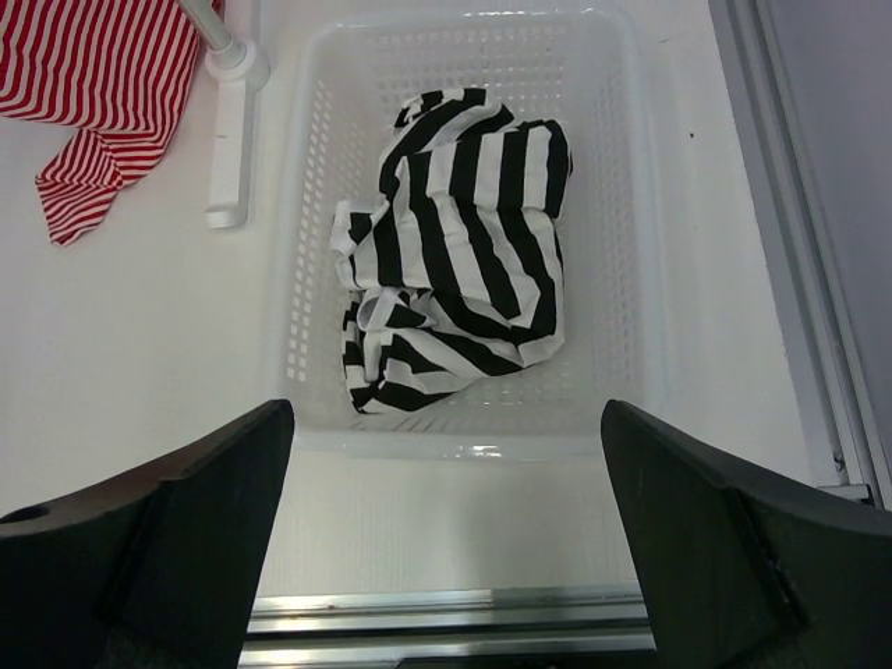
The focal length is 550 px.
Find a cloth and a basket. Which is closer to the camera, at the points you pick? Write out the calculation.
Cloth: at (450, 271), depth ~ 40.8 cm
Basket: at (565, 66), depth ~ 45.6 cm
Comparison: 40.8 < 45.6
Answer: cloth
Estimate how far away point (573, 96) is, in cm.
47.6
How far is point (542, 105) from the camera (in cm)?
49.1
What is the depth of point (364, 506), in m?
0.442
